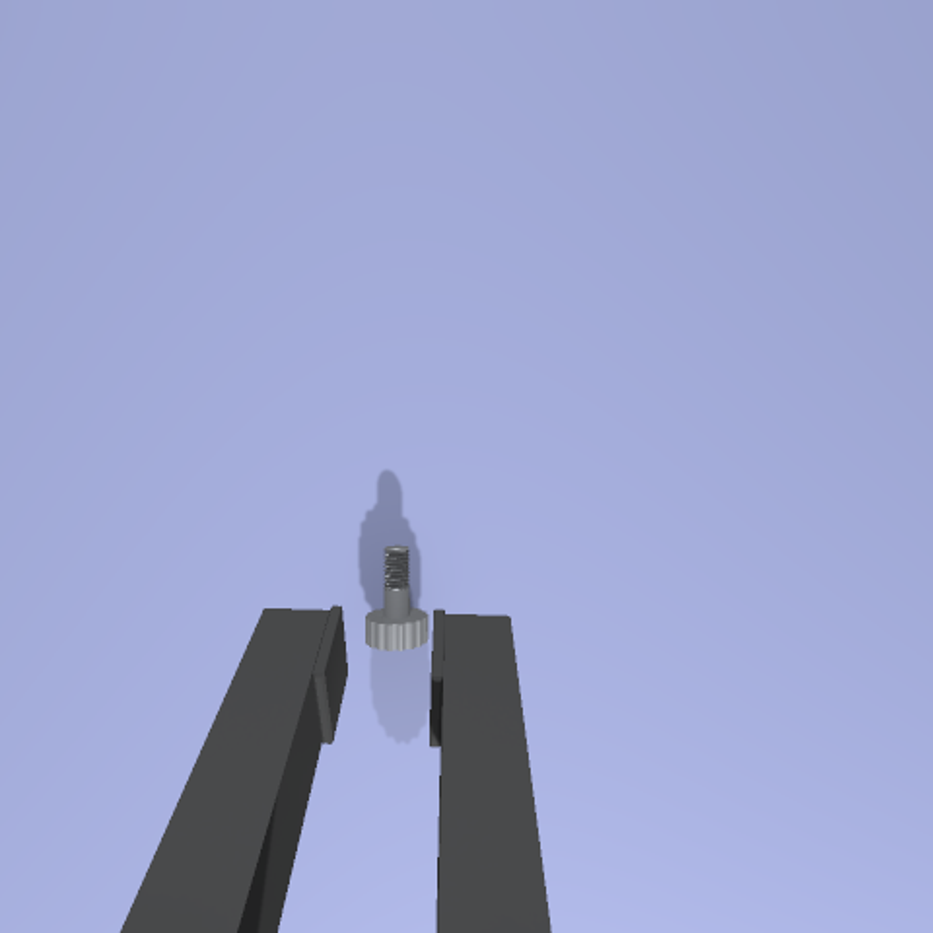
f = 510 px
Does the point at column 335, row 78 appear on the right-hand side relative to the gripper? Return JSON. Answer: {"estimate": false}
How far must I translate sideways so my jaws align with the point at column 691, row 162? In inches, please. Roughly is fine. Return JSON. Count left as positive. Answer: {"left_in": -5}
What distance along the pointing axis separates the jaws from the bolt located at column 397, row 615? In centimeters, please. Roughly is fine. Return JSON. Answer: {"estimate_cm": 9}
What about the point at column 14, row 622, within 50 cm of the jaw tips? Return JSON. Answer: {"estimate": true}
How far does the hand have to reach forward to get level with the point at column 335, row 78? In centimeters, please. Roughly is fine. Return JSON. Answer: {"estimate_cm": 23}
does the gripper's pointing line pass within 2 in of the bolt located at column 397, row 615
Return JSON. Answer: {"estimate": false}
